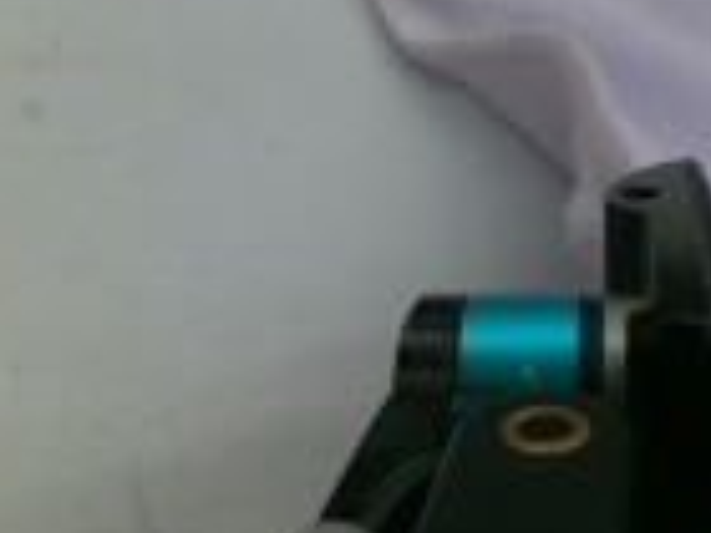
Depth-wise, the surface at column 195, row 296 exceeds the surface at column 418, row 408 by 6.4 centimeters.
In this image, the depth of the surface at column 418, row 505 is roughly 7.7 centimeters.
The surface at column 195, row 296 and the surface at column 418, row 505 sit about 7.6 centimeters from each other.
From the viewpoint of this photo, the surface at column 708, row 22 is 17.6 centimeters away.
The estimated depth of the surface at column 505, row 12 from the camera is 17.5 centimeters.
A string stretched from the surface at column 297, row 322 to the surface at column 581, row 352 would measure 6.7 centimeters.
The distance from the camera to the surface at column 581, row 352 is 8.3 centimeters.
